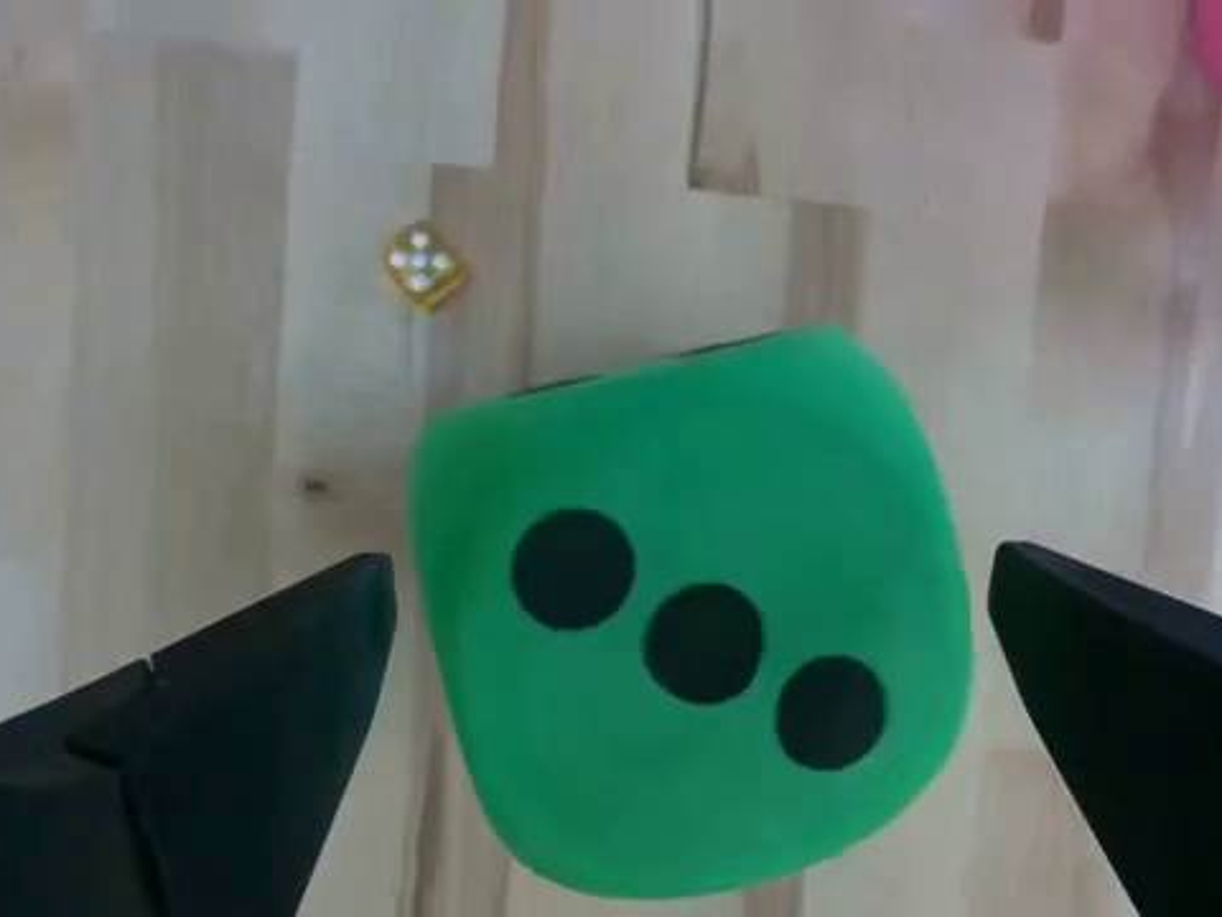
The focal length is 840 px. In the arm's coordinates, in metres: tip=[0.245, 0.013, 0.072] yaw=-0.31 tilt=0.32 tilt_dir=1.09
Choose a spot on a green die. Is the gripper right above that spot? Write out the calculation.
Green die: at (686, 536)
Spot straight below the gripper: (713, 591)
Offset right in the picture ≈ -0.004 m
Offset up in the picture ≈ 0.008 m
Picture right, in the arm's axes = (cos(yaw), sin(yaw)) = (cos(-0.31), sin(-0.31)) = (0.952, -0.305)
Picture up, in the arm's axes = (-sin(yaw), cos(yaw)) = (0.305, 0.952)
Move = offset right × picture right + offset up × picture up = -0.004 × (0.952, -0.305) + 0.008 × (0.305, 0.952) = (-0.001, 0.009) m
Target = tip + move = (0.245, 0.013) + (-0.001, 0.009) = (0.244, 0.022) m
Distance to move = √((-0.001)² + 0.009²) = 0.009 m
Lined up (within 0.02 m)? 0.009 < 0.02, so yes
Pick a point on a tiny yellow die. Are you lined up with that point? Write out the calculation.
Tiny yellow die: at (426, 271)
Spot straight below the gripper: (713, 591)
Offset right in the picture ≈ -0.052 m
Offset up in the picture ≈ 0.056 m
Picture right, in the arm's axes = (cos(yaw), sin(yaw)) = (cos(-0.31), sin(-0.31)) = (0.952, -0.305)
Picture up, in the arm's axes = (-sin(yaw), cos(yaw)) = (0.305, 0.952)
Move = offset right × picture right + offset up × picture up = -0.052 × (0.952, -0.305) + 0.056 × (0.305, 0.952) = (-0.032, 0.069) m
Target = tip + move = (0.245, 0.013) + (-0.032, 0.069) = (0.213, 0.082) m
Distance to move = √((-0.032)² + 0.069²) = 0.076 m
Lined up (within 0.02 m)? 0.076 ≥ 0.02, so no
